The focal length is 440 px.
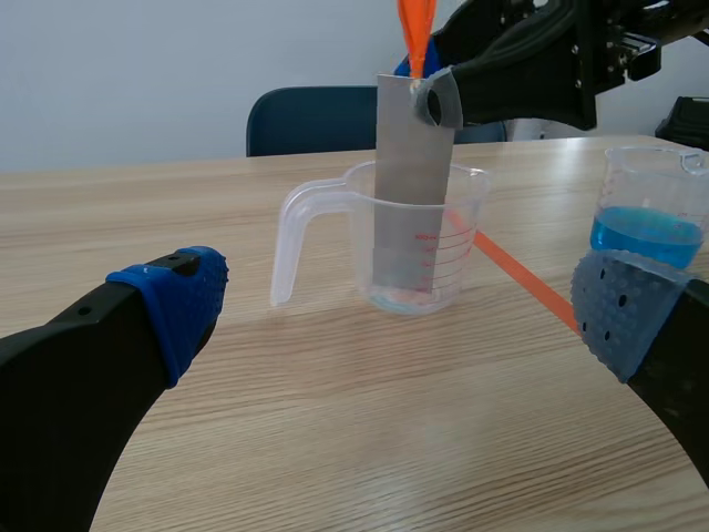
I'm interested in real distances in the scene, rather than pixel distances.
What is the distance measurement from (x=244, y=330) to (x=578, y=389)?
0.204 metres

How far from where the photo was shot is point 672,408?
83 millimetres

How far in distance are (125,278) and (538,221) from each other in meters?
0.443

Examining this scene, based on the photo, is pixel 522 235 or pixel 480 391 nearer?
pixel 480 391

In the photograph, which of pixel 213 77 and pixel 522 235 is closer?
pixel 522 235

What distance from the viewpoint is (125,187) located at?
51.5cm

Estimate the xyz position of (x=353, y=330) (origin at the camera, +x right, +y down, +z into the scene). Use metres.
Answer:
(-0.003, 0.037, 0.288)

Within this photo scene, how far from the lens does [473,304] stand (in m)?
0.317

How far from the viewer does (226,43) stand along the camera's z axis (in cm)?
75.2

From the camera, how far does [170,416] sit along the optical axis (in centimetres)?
22.1

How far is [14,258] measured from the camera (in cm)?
35.7

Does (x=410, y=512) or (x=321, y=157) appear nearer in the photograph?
(x=410, y=512)

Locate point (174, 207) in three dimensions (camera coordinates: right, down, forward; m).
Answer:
(-0.196, -0.071, 0.464)

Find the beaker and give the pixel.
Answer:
(465, 212)

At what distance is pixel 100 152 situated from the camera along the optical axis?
759 mm

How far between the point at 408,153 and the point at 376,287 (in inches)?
3.66

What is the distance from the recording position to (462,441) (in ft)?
0.697

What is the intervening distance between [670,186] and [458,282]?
16.4cm
